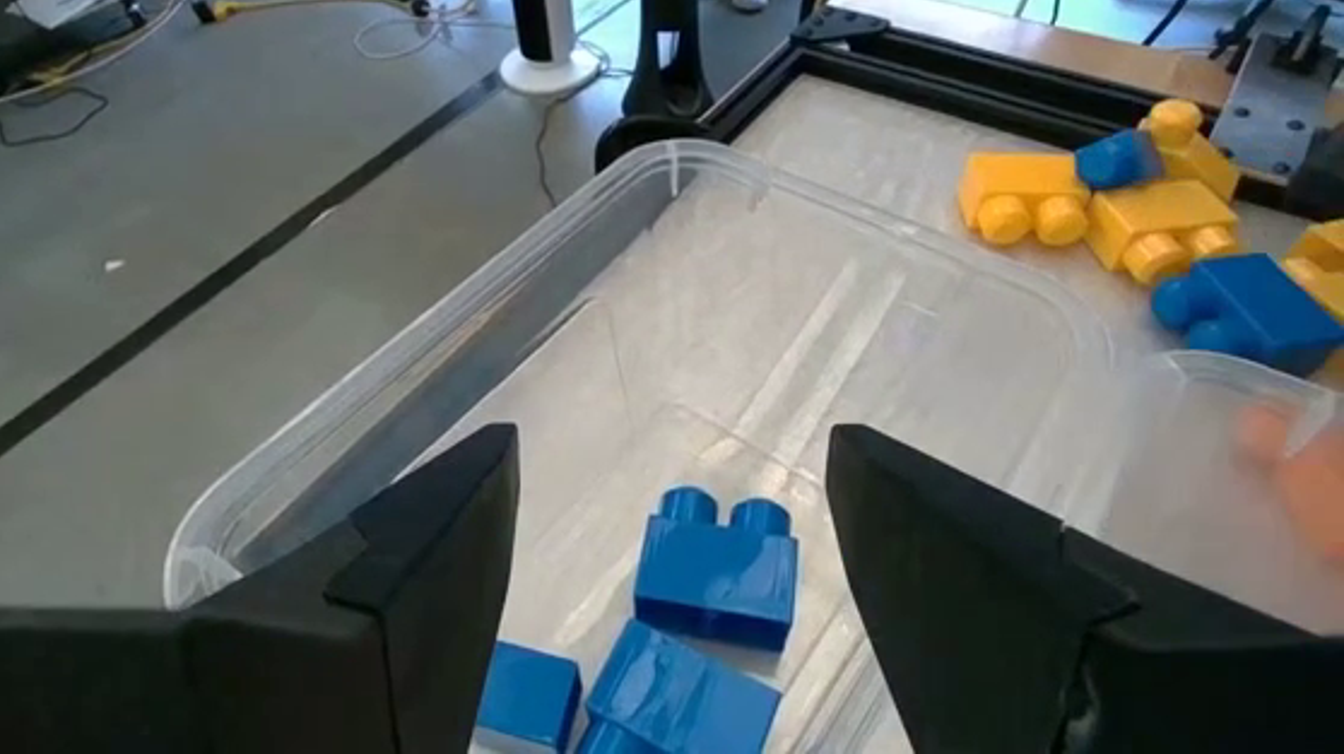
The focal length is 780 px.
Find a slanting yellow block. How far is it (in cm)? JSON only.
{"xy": [1195, 162], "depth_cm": 47.4}
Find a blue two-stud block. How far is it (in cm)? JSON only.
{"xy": [533, 690], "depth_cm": 30.3}
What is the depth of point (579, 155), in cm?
203.3
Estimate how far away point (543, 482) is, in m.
0.40
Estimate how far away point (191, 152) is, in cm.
214.7
